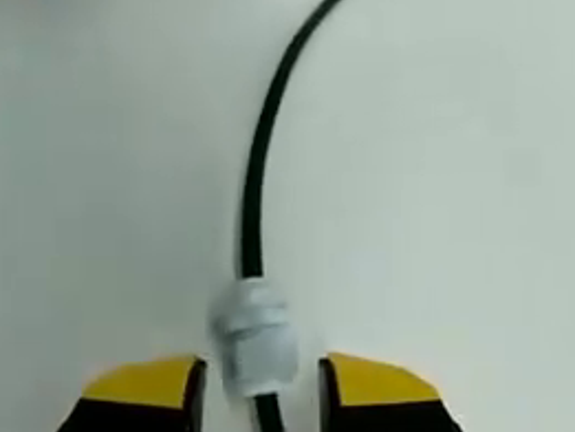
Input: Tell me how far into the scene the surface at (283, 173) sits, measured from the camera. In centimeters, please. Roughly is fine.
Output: I'd estimate 17 centimeters.
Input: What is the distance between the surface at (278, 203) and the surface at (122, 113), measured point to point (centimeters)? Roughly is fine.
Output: roughly 8 centimeters
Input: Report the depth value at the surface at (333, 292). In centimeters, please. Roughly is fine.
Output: Its depth is about 15 centimeters.
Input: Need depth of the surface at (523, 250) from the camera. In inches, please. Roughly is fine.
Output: Depth: 6 inches.
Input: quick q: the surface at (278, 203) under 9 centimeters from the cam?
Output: no
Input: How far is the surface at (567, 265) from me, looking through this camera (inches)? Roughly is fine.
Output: Roughly 6 inches.
